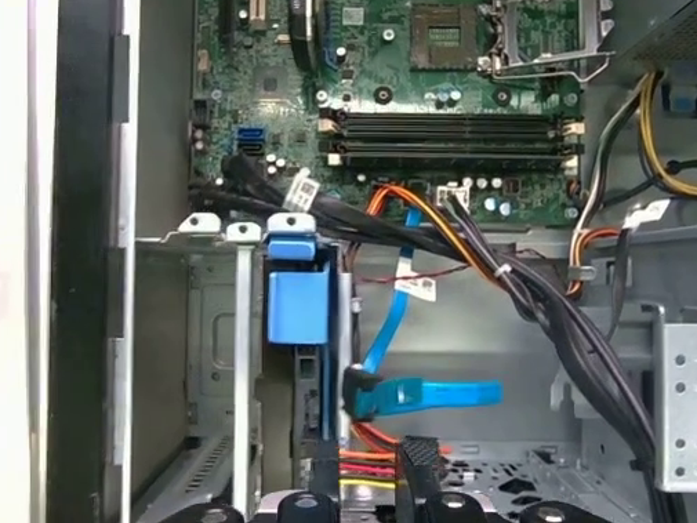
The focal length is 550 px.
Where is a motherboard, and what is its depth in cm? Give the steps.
Pixel: (352, 36)
Endpoints: (194, 67), (568, 72)
Size in pixels = √((568 − 194)² + (72 − 67)²) = 374 px
Real size ≈ 23.3 cm
Depth = focal length × real size / size in pixels = 550 × 23.3 / 374 = 34.3 cm
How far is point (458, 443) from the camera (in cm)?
35.7
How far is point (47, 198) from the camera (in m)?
0.37
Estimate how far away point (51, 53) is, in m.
0.37
